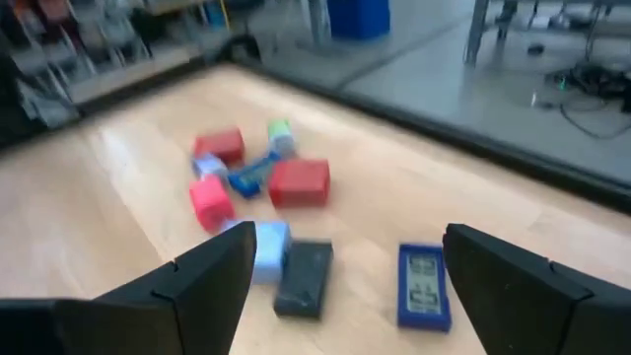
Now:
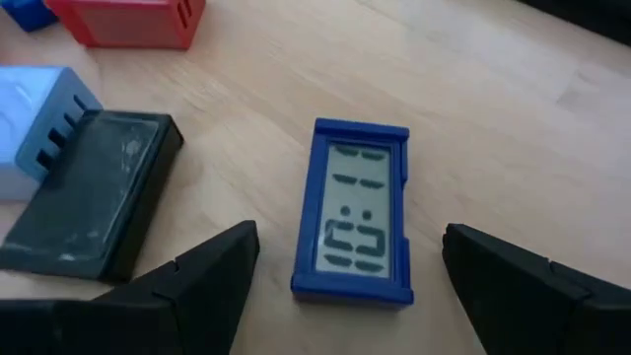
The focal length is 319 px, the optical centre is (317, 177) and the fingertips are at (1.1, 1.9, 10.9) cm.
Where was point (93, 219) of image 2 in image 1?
[310, 288]
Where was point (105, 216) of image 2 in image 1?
[314, 286]
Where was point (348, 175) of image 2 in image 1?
[417, 269]
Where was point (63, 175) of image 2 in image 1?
[291, 269]
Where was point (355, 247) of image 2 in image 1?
[424, 302]
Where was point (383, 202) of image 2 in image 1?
[435, 281]
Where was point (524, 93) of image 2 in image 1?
[509, 224]
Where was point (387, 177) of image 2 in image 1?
[436, 269]
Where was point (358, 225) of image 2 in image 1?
[424, 292]
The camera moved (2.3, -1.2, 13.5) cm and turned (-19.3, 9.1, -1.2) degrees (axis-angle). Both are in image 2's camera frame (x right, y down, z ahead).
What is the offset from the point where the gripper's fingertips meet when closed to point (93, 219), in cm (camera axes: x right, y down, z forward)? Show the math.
Same point in image 1: (310, 288)
Lens distortion: small
Without the rotation = (310, 288) rotated by (19.3, -9.1, 1.2) degrees = (259, 176)
Parallax in x = 259 − 93 = 166 px
Pixels from centre = 259 − 317 = -58 px
Depth = (focal length × move right − pixels from centre × move ahead) ÷ parallax = (319 × 2.3 − (-58) × 13.5) ÷ 166 = (733.7 − (-783)) ÷ 166 = 1516.7 ÷ 166 = 9.1 cm
Right of the camera = (x − centre x) × depth ÷ focal length = (93 − 317) × 9.1 ÷ 319 = -6.4 cm
Down from the camera = (y − centre y) × depth ÷ focal length = (219 − 177) × 9.1 ÷ 319 = 1.2 cm
From the fingertips = (right, down, depth) − fingertips = (-6.4, 1.2, 9.1) − (1.1, 1.9, 10.9) = (-7.5, -0.7, -1.8) cm
Is that point where the fingertips would close? no
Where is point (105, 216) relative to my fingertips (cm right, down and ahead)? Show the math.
Same point in image 1: (314, 286)
Lens distortion: small
Without the rotation = (314, 286) rotated by (19.3, -9.1, 1.2) degrees = (263, 174)
Parallax in x = 263 − 105 = 158 px
Pixels from centre = 263 − 317 = -54 px
Depth = (focal length × move right − pixels from centre × move ahead) ÷ parallax = (319 × 2.3 − (-54) × 13.5) ÷ 158 = (733.7 − (-729)) ÷ 158 = 1462.7 ÷ 158 = 9.3 cm
Right of the camera = (x − centre x) × depth ÷ focal length = (105 − 317) × 9.3 ÷ 319 = -6.2 cm
Down from the camera = (y − centre y) × depth ÷ focal length = (216 − 177) × 9.3 ÷ 319 = 1.1 cm
From the fingertips = (right, down, depth) − fingertips = (-6.2, 1.1, 9.3) − (1.1, 1.9, 10.9) = (-7.3, -0.8, -1.6) cm
Is that point where the fingertips would close? no
